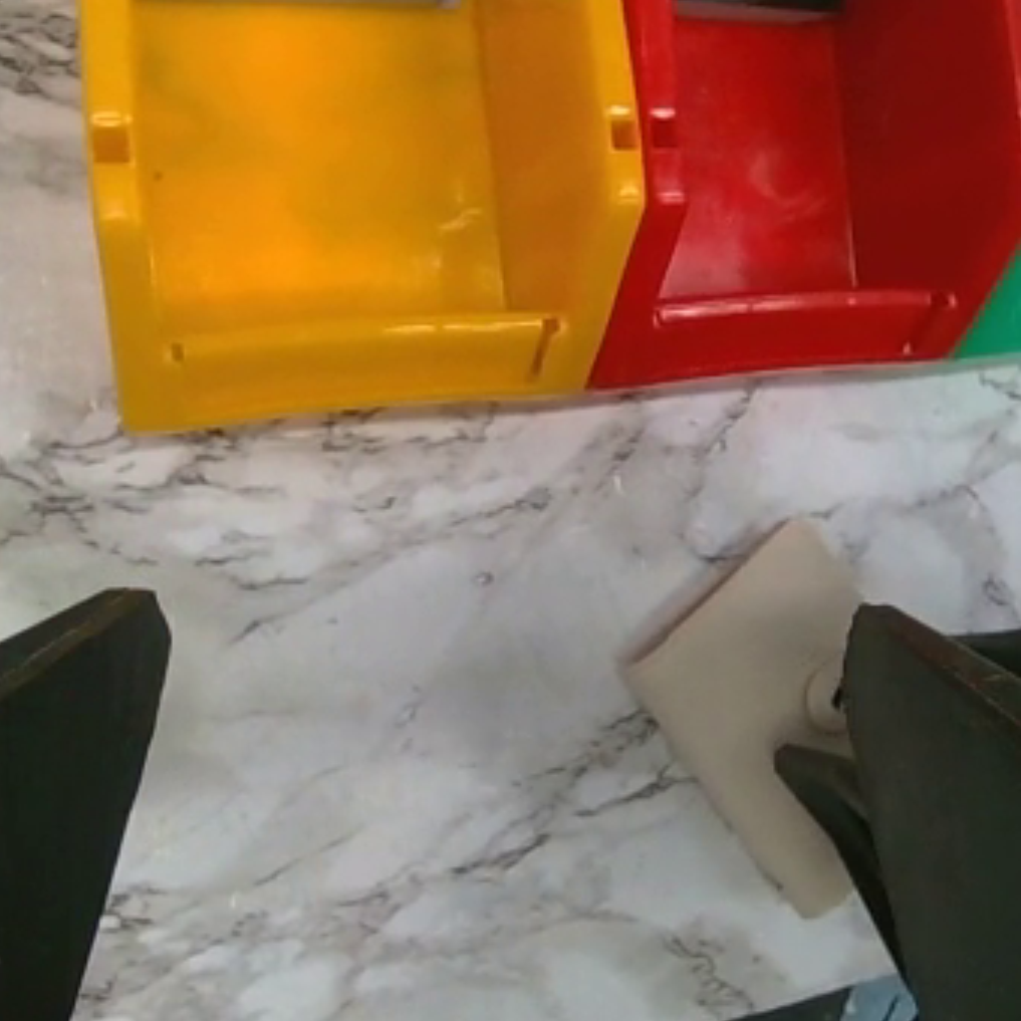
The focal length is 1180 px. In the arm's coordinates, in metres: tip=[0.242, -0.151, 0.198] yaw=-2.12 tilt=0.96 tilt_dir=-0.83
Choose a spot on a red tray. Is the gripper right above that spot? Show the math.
Red tray: pixel (850, 173)
Going straight down, the gripper lands at: (270, 577)
Gap right in the image ≈ 0.182 m
Gap up in the image ≈ 0.126 m
Image right, in the arm's axes = (cos(yaw), sin(yaw)) = (cos(-2.12), sin(-2.12)) = (-0.522, -0.853)
Image up, in the arm's axes = (-sin(yaw), cos(yaw)) = (0.853, -0.522)
Move = gap right × image right + gap up × image up = 0.182 × (-0.522, -0.853) + 0.126 × (0.853, -0.522) = (0.012, -0.221) m
Target = tip + move = (0.242, -0.151) + (0.012, -0.221) = (0.254, -0.372) m
Distance to move = √(0.012² + (-0.221)²) = 0.221 m
Lined up (within 0.02 m)? 0.221 ≥ 0.02, so no
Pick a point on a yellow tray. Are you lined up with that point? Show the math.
Yellow tray: pixel (362, 203)
Going straight down, the gripper lands at: (270, 577)
Gap right in the image ≈ 0.024 m
Gap up in the image ≈ 0.104 m
Image right, in the arm's axes = (cos(yaw), sin(yaw)) = (cos(-2.12), sin(-2.12)) = (-0.522, -0.853)
Image up, in the arm's axes = (-sin(yaw), cos(yaw)) = (0.853, -0.522)
Move = gap right × image right + gap up × image up = 0.024 × (-0.522, -0.853) + 0.104 × (0.853, -0.522) = (0.076, -0.075) m
Target = tip + move = (0.242, -0.151) + (0.076, -0.075) = (0.318, -0.226) m
Distance to move = √(0.076² + (-0.075)²) = 0.107 m
Lined up (within 0.02 m)? 0.107 ≥ 0.02, so no
